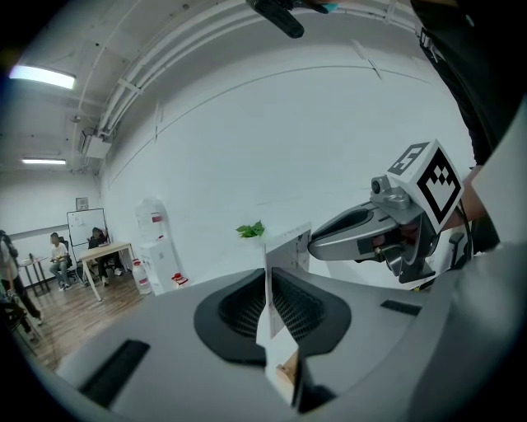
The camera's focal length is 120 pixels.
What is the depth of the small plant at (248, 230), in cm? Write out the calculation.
Physical size ≈ 16.9 cm
Opposite edges: (240, 233), (264, 227)
Size in the image = √((264 - 240)² + (233 - 227)²) = 25 px
Distance = focal length · physical size / size in the image = 120 · 16.9 / 25 = 81.1 cm
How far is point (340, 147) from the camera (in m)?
0.692
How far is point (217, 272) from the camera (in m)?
0.571
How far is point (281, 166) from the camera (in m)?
0.797
